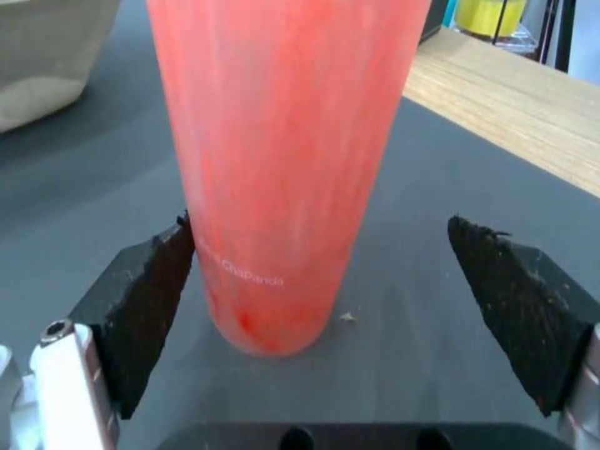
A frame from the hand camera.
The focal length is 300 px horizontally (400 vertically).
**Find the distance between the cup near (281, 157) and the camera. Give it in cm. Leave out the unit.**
7

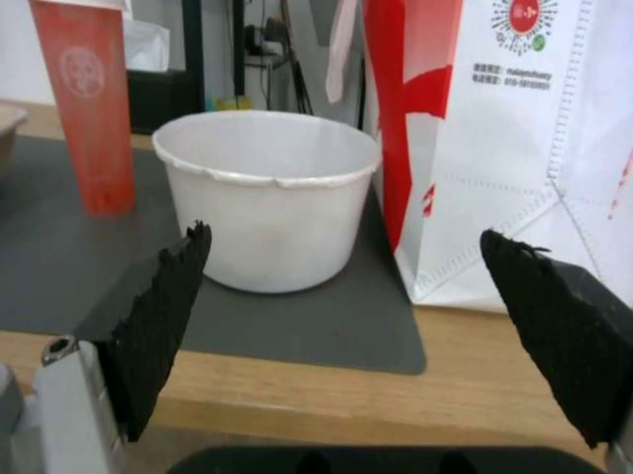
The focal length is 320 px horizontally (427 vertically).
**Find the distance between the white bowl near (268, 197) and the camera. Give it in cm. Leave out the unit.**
25

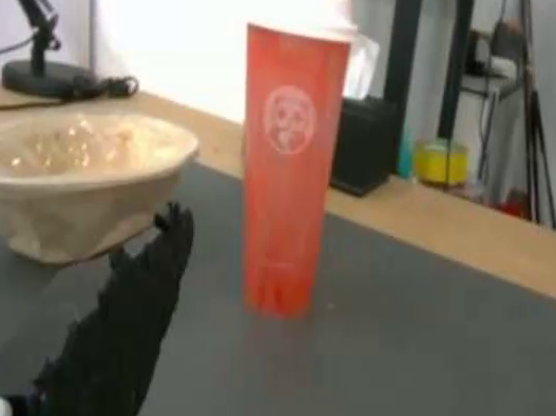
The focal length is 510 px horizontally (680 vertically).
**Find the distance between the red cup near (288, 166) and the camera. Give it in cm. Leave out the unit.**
39

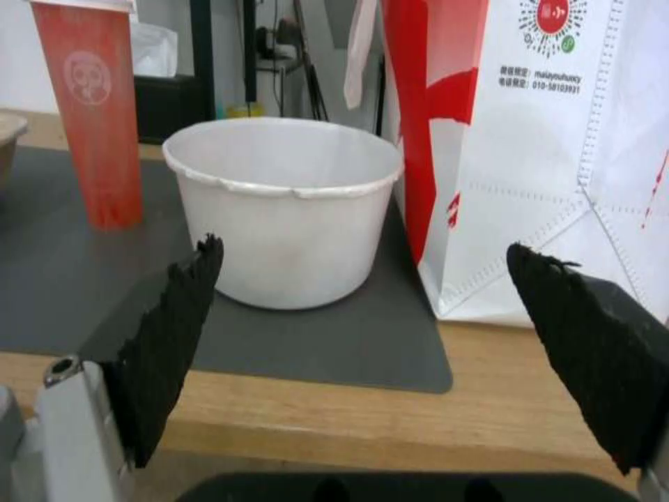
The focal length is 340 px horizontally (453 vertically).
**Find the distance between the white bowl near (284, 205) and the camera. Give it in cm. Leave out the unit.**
25

